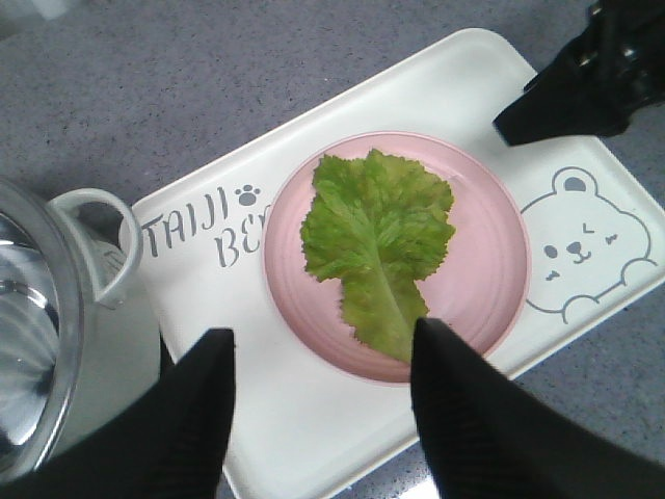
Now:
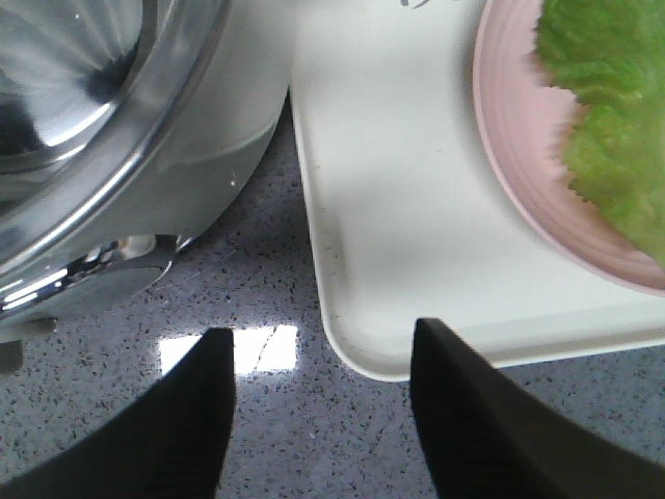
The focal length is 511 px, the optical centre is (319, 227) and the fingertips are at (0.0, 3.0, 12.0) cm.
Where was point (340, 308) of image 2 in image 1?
[248, 481]
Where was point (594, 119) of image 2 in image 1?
[349, 291]
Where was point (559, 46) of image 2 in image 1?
[319, 256]
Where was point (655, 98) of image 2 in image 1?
[375, 267]
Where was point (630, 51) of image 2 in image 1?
[355, 245]
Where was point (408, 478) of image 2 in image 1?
out of view
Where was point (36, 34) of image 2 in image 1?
out of view
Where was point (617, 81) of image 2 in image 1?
[353, 265]
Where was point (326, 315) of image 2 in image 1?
[235, 487]
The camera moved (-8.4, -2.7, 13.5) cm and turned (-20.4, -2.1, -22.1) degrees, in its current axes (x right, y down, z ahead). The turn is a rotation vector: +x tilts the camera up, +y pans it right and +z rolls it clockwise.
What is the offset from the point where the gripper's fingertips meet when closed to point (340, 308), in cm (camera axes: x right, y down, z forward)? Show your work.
Match in image 1: (248, 481)
Lens distortion: small
Without the rotation = (248, 481) rotated by (20.4, 2.1, 22.1) degrees = (224, 248)
Shift in x = 224 - 340 = -116 px
Pixels from centre = 224 - 319 = -95 px
Depth = (focal length * move right - pixels from centre * move ahead) / shift = (511 * (-8.4) - (-95) * 13.5) / (-116) = (-4292.4 - (-1282.5)) / (-116) = -3009.9 / (-116) = 25.9 cm
Right of the camera = (x - centre x) * depth / focal length = (340 - 319) * 25.9 / 511 = 1.1 cm
Down from the camera = (y - centre y) * depth / focal length = (308 - 227) * 25.9 / 511 = 4.1 cm
From the fingertips = (right, down, depth) - fingertips = (1.1, 4.1, 25.9) - (0.0, 3.0, 12.0) = (1.1, 1.1, 13.9) cm
Would closing now pinch that exact spot? no
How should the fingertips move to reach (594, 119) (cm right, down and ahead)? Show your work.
Match in image 1: (349, 291)
Lens distortion: small
Without the rotation = (349, 291) rotated by (20.4, 2.1, 22.1) degrees = (377, 122)
Shift in x = 377 - 594 = -217 px
Pixels from centre = 377 - 319 = 58 px
Depth = (focal length * move right - pixels from centre * move ahead) / shift = (511 * (-8.4) - 58 * 13.5) / (-217) = (-4292.4 - 783) / (-217) = -5075.4 / (-217) = 23.4 cm
Right of the camera = (x - centre x) * depth / focal length = (594 - 319) * 23.4 / 511 = 12.6 cm
Down from the camera = (y - centre y) * depth / focal length = (119 - 227) * 23.4 / 511 = -4.9 cm
From the fingertips = (right, down, depth) - fingertips = (12.6, -4.9, 23.4) - (0.0, 3.0, 12.0) = (12.6, -7.9, 11.4) cm
Would closing now pinch that exact spot? no
